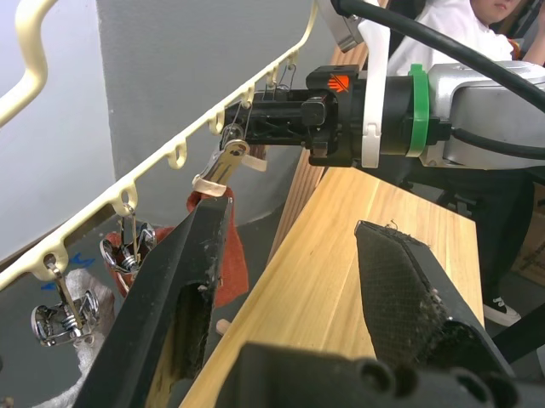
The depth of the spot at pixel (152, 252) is 0.071 m.
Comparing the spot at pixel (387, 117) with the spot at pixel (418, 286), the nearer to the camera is the spot at pixel (418, 286).
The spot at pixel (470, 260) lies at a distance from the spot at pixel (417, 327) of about 0.467 m.
